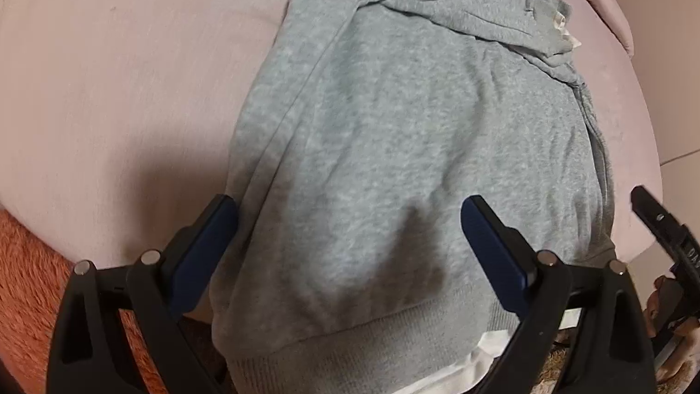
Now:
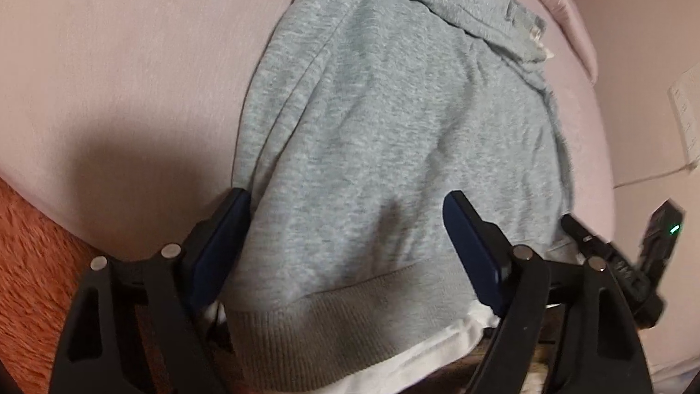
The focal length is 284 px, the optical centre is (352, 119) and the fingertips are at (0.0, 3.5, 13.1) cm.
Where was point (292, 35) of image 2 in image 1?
[263, 89]
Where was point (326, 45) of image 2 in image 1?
[299, 96]
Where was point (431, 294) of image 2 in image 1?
[432, 335]
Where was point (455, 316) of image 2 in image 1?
[457, 355]
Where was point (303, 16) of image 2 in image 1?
[273, 66]
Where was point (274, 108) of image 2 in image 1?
[247, 170]
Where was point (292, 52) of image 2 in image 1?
[264, 106]
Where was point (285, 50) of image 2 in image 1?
[257, 106]
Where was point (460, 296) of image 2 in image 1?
[464, 334]
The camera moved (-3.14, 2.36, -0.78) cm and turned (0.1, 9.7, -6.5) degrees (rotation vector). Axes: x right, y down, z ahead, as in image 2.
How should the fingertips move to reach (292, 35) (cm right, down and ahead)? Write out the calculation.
Match in image 1: (263, 89)
Lens distortion: small
Corrected for the turn = (263, 89) rotated by (-0.1, -9.7, 6.5) degrees = (211, 74)
Disparity in x = 211 - 292 = -81 px
Pixels from centre = 211 - 352 = -141 px
Depth = (focal length · move right - pixels from centre · move ahead) / disparity = (284 · (-3.14) - (-141) · (-0.78)) / (-81) = (-891.76 - 109.98) / (-81) = -1001.74 / (-81) = 12.4 cm
Right of the camera ≈ -2.7 cm
Down from the camera ≈ -3.8 cm
From the fingertips = (right, down, depth) - fingertips = (-2.7, -3.8, 12.4) - (0.0, 3.5, 13.1) = (-2.7, -7.3, -0.7) cm
Between the fingers? no
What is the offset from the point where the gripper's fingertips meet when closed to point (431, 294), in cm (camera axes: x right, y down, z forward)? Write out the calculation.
Match in image 1: (432, 335)
Lens distortion: large, but it has little effect on this depth
Corrected for the turn = (432, 335) rotated by (-0.1, -9.7, 6.5) degrees = (358, 335)
Disparity in x = 358 - 431 = -73 px
Pixels from centre = 358 - 352 = 6 px
Depth = (focal length · move right - pixels from centre · move ahead) / disparity = (284 · (-3.14) - 6 · (-0.78)) / (-73) = (-891.76 - (-4.68)) / (-73) = -887.08 / (-73) = 12.2 cm
Right of the camera ≈ 4.0 cm
Down from the camera ≈ 9.0 cm
From the fingertips = (right, down, depth) - fingertips = (4.0, 9.0, 12.2) - (0.0, 3.5, 13.1) = (4.0, 5.5, -0.9) cm
Between the fingers? no
